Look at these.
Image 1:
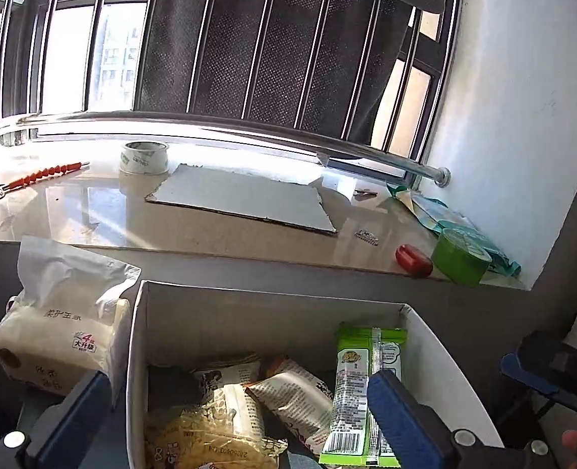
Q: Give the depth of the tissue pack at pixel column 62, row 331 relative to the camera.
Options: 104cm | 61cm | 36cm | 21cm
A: 21cm
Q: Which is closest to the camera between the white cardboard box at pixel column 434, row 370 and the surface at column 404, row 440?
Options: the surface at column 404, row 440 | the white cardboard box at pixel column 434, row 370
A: the surface at column 404, row 440
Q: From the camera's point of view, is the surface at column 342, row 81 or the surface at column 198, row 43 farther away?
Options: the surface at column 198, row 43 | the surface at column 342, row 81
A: the surface at column 342, row 81
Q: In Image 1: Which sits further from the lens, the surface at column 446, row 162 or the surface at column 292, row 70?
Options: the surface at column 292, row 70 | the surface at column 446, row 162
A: the surface at column 446, row 162
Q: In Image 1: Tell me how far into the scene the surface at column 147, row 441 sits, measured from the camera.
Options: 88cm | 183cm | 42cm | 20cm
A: 20cm
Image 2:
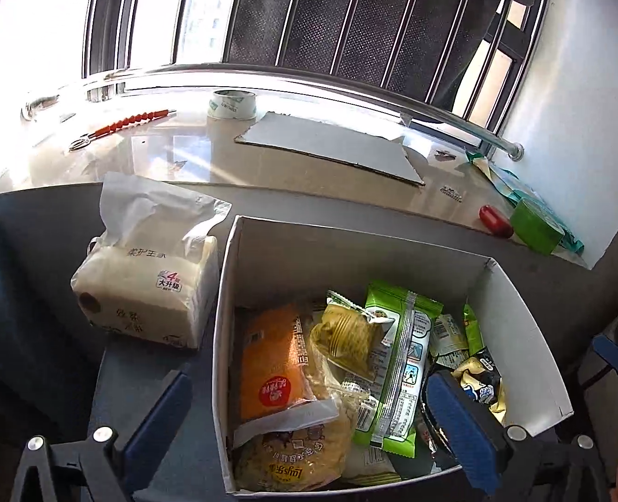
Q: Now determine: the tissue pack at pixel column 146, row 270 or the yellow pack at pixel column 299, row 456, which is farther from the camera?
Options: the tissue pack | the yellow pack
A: the tissue pack
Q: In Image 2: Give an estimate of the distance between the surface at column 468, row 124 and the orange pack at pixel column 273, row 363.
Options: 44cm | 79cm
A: 79cm
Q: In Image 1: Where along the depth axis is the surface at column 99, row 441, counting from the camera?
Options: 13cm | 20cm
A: 20cm
